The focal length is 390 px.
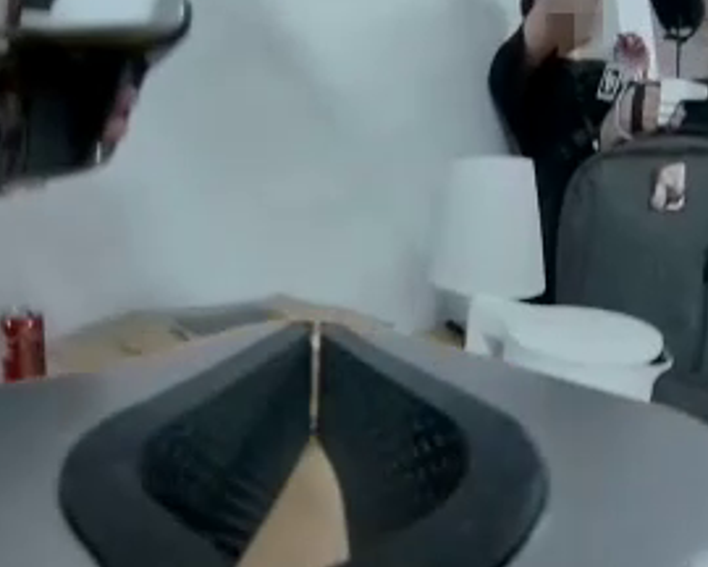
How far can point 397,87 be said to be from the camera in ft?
2.530

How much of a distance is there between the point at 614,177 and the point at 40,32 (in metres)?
0.662

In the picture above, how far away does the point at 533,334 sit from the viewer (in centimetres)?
32.4

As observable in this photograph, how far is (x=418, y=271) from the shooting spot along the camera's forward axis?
3.029 ft

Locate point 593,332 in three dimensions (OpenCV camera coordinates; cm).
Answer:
(19.7, 5.0, 32.2)

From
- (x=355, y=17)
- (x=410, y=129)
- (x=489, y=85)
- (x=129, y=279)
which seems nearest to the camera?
(x=129, y=279)

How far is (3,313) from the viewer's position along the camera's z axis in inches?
17.96

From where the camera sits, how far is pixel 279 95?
2.014ft

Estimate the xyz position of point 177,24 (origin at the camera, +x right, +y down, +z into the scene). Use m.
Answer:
(-0.082, -0.113, 0.142)

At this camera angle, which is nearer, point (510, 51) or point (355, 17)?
point (355, 17)

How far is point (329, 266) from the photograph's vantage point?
76.7cm

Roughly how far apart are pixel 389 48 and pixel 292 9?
0.811 feet

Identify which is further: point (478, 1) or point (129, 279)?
point (478, 1)

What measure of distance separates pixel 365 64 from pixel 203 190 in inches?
16.44

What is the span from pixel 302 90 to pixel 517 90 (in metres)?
0.574

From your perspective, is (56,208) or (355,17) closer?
(56,208)

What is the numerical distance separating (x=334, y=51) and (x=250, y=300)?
1.600ft

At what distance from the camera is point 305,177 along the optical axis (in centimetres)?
68.8

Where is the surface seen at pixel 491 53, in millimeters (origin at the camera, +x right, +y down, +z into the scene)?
(409, -614, 959)

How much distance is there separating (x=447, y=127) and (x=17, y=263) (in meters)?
0.896

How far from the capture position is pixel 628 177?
50.9 centimetres

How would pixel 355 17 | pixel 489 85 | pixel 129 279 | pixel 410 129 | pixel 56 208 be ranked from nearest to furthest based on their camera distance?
pixel 56 208
pixel 129 279
pixel 355 17
pixel 410 129
pixel 489 85

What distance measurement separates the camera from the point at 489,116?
99.0 cm
